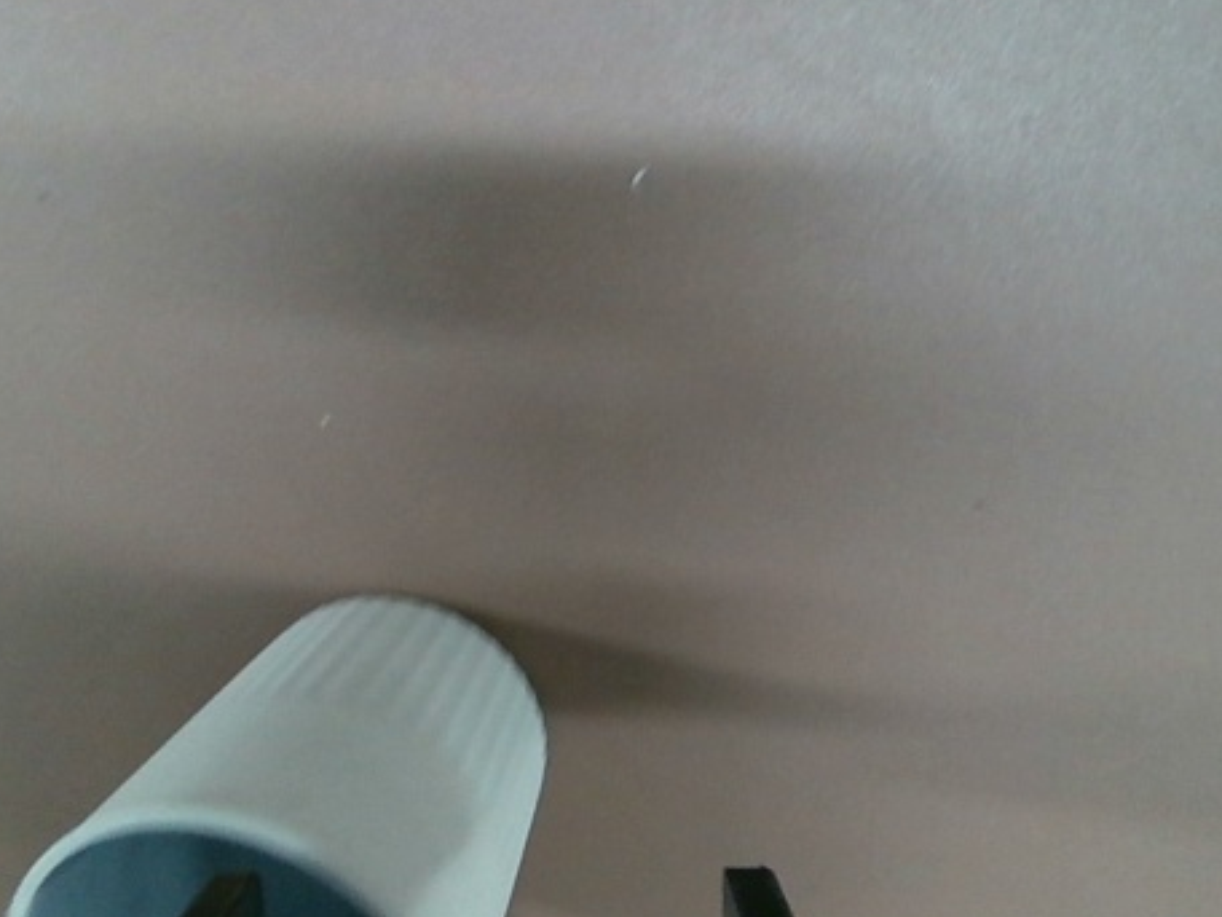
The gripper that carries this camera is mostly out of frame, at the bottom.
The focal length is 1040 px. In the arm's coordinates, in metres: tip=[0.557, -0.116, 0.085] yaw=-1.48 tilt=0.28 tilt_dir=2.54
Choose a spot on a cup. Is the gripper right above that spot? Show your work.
Cup: at (355, 765)
Where the gripper would land: (583, 655)
Offset right in the picture: about -0.028 m
Offset up in the picture: about 0.013 m (as if seen from straight overhead; perspective puts the point's pixel below the landing spot)
Picture right, in the arm's axes = (cos(yaw), sin(yaw)) = (cos(-1.48), sin(-1.48)) = (0.091, -0.996)
Picture up, in the arm's axes = (-sin(yaw), cos(yaw)) = (0.996, 0.091)
Move = offset right * picture right + offset up * picture up = -0.028 * (0.091, -0.996) + 0.013 * (0.996, 0.091) = (0.010, 0.029) m
New position = tip + move = (0.557, -0.116) + (0.010, 0.029) = (0.567, -0.087) m
Length of the move = sqrt(0.010^2 + 0.029^2) = 0.031 m
Lined up (within 0.02 m)? 0.031 >= 0.02, so no
